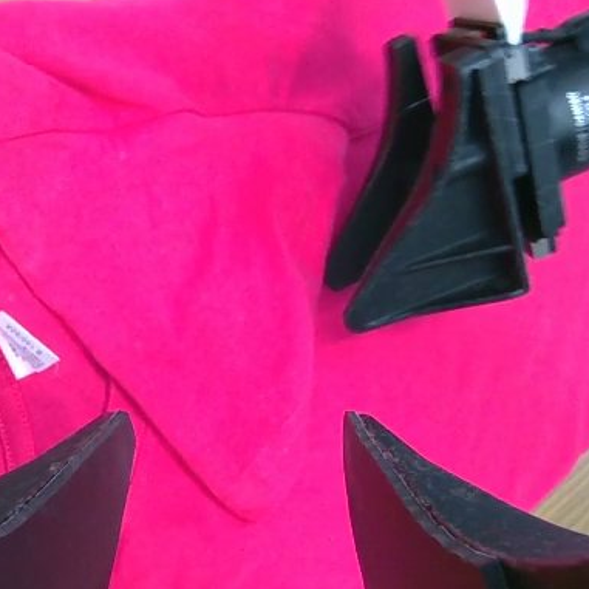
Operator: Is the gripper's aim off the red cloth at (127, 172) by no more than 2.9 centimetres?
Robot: Nope.
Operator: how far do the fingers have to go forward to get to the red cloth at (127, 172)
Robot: Around 14.6 centimetres.
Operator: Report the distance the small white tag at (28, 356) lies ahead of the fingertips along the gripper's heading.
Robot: Around 6.3 centimetres.
